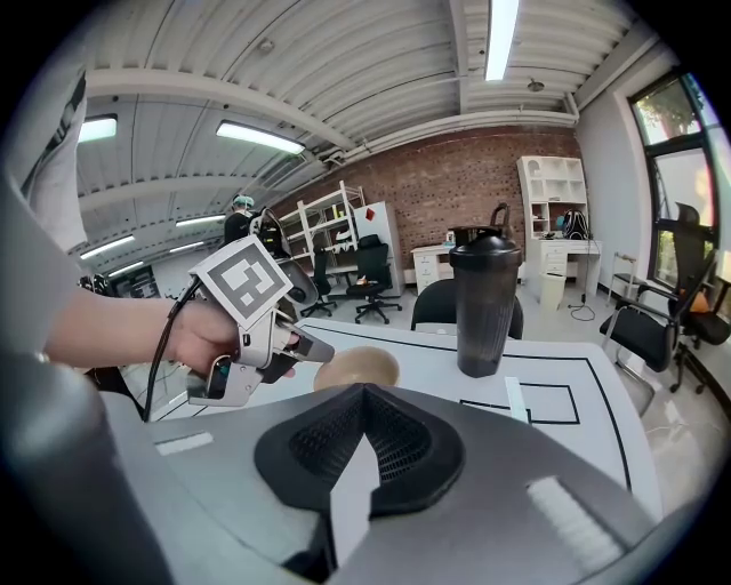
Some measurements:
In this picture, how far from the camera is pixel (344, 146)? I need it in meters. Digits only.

2.37

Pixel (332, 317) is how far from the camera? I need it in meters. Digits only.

2.68

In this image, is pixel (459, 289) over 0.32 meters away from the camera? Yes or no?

no

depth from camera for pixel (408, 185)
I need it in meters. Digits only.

2.57

